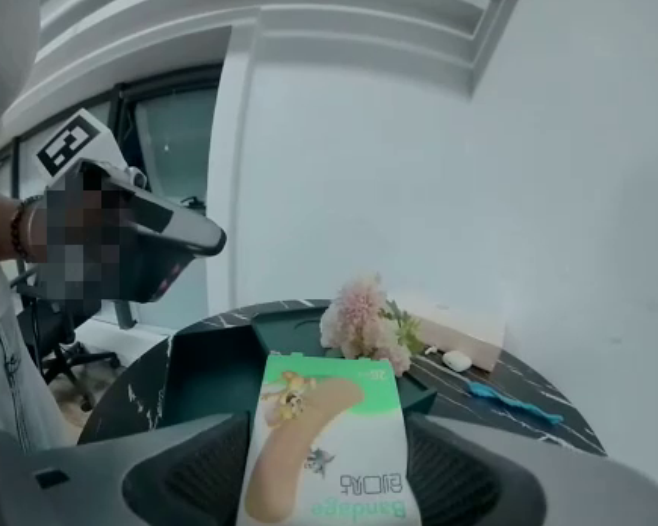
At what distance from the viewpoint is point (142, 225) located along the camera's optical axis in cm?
14.4

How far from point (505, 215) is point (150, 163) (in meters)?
1.959

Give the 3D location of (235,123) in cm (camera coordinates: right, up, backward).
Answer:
(-36.6, 56.8, -83.2)

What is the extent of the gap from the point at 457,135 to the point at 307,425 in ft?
3.676

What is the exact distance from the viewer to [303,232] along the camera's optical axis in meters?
0.939

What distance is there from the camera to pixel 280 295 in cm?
98.9

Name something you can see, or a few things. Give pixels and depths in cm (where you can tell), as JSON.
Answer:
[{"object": "tabletop", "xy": [551, 419]}, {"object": "open box", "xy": [209, 371], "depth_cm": 28.7}]

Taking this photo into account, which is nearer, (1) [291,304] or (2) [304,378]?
(2) [304,378]

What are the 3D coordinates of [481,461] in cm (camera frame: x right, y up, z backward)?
(4.0, -4.9, -3.8)

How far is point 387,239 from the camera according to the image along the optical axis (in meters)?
0.934

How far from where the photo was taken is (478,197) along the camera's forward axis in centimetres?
73.8

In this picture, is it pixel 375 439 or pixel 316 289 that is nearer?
pixel 375 439

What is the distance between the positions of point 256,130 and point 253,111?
0.289ft

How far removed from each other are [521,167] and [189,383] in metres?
0.914

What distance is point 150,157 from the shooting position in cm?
130.0

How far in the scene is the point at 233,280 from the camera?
0.976 m

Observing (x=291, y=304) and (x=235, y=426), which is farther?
(x=291, y=304)

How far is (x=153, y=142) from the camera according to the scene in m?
1.259
